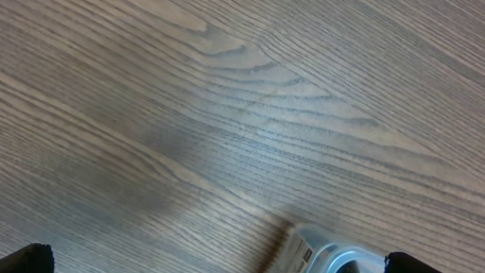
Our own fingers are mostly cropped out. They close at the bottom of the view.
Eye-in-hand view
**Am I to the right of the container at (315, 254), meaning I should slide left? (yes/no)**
No

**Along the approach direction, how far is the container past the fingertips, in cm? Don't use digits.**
Twelve centimetres

